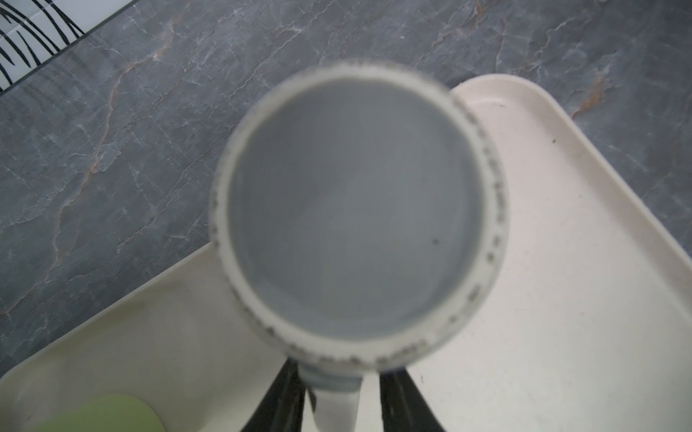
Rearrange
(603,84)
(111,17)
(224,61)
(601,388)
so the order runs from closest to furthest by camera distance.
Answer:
(601,388)
(603,84)
(224,61)
(111,17)

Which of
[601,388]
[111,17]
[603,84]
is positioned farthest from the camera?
[111,17]

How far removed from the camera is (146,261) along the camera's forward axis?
0.165 m

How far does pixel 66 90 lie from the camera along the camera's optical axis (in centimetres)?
20.3

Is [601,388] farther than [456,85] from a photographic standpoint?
No

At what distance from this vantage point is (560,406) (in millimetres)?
118

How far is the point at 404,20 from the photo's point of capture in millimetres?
170

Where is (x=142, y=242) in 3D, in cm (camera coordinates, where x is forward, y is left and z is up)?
(16.8, 14.0, -1.5)

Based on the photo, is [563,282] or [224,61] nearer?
[563,282]

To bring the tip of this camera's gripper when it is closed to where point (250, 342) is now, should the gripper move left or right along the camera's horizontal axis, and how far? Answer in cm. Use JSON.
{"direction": "left", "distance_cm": 5.6}

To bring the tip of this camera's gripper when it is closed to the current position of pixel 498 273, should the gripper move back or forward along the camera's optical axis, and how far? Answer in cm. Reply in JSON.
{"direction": "forward", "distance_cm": 3.6}

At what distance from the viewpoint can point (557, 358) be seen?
12.1cm

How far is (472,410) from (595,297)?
8.3cm

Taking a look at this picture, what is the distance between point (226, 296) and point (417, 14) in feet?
0.722

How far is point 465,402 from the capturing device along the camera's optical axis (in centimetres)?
12.4

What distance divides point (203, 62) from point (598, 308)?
29.4 cm

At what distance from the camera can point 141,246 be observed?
6.60 inches

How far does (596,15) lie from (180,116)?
0.288 meters

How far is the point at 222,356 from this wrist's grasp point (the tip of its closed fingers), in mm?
93

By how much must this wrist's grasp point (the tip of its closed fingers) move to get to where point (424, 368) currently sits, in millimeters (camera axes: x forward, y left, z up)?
(34, -43, -25)

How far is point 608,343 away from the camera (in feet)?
0.392

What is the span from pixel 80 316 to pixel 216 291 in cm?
10.2

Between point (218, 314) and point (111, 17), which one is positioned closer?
point (218, 314)

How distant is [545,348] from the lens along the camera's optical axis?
123 mm

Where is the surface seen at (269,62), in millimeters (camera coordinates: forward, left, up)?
(180, 55, 109)

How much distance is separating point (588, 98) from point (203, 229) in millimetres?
253

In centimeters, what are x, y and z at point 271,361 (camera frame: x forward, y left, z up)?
(14.1, 4.2, -7.8)
